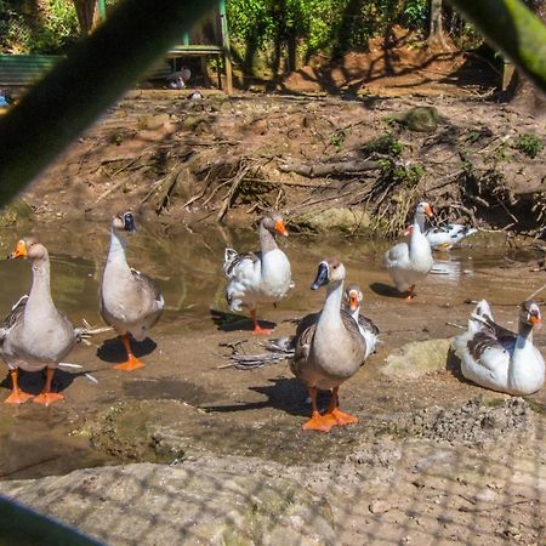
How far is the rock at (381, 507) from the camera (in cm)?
372.3
